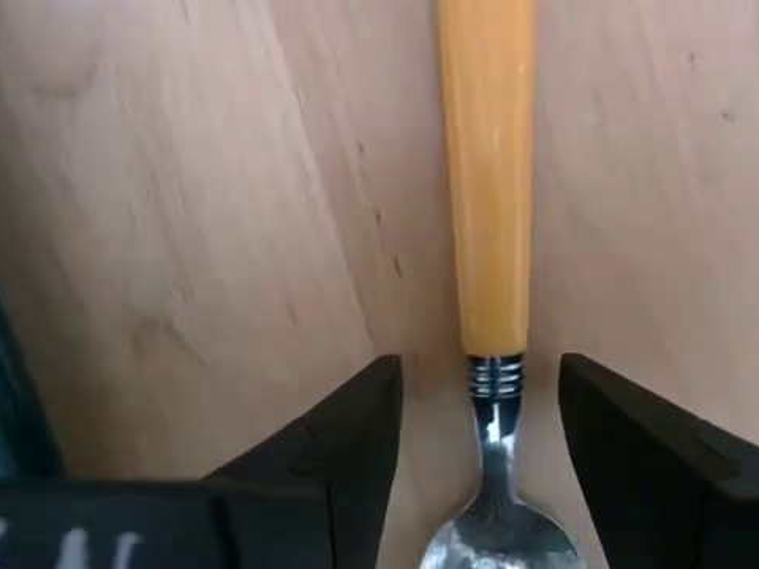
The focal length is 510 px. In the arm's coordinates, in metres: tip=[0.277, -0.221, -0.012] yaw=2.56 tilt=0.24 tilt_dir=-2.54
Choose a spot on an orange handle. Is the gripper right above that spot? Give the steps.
Orange handle: at (486, 26)
Spot straight below the gripper: (477, 372)
Gap right in the picture ≈ -0.003 m
Gap up in the picture ≈ 0.064 m
Picture right, in the arm's axes = (cos(yaw), sin(yaw)) = (cos(2.56), sin(2.56)) = (-0.836, 0.549)
Picture up, in the arm's axes = (-sin(yaw), cos(yaw)) = (-0.549, -0.836)
Move = gap right * picture right + gap up * picture up = -0.003 * (-0.836, 0.549) + 0.064 * (-0.549, -0.836) = (-0.033, -0.055) m
New position = tip + move = (0.277, -0.221) + (-0.033, -0.055) = (0.244, -0.276) m
Length of the move = sqrt((-0.033)^2 + (-0.055)^2) = 0.064 m
Lined up (within 0.02 m)? 0.064 >= 0.02, so no
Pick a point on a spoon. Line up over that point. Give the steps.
Spoon: at (500, 536)
Spot straight below the gripper: (477, 372)
Gap right in the picture ≈ 0.004 m
Gap up in the picture ≈ -0.034 m
Picture right, in the arm's axes = (cos(yaw), sin(yaw)) = (cos(2.56), sin(2.56)) = (-0.836, 0.549)
Picture up, in the arm's axes = (-sin(yaw), cos(yaw)) = (-0.549, -0.836)
Move = gap right * picture right + gap up * picture up = 0.004 * (-0.836, 0.549) + (-0.034) * (-0.549, -0.836) = (0.015, 0.031) m
New position = tip + move = (0.277, -0.221) + (0.015, 0.031) = (0.292, -0.190) m
Length of the move = sqrt(0.015^2 + 0.031^2) = 0.034 m
Lined up to begin with (within 0.02 m)? 0.034 >= 0.02, so no
